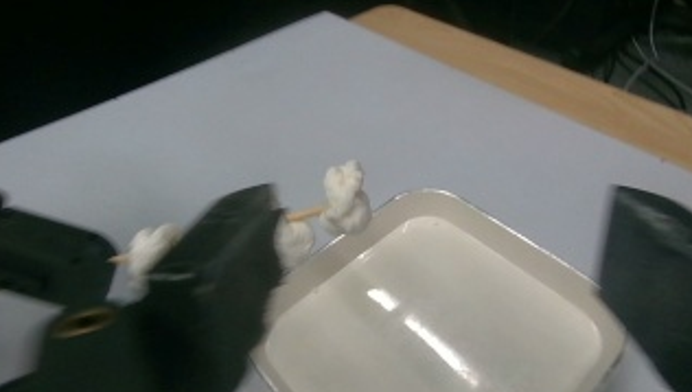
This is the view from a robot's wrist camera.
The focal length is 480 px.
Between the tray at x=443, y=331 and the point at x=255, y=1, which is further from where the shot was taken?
The point at x=255, y=1

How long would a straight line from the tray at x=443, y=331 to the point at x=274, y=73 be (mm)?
316 mm

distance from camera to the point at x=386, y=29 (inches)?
21.7 in

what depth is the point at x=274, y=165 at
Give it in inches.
14.3 in

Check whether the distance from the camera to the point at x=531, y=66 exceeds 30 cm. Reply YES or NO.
YES

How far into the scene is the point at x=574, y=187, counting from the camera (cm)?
30.5 cm

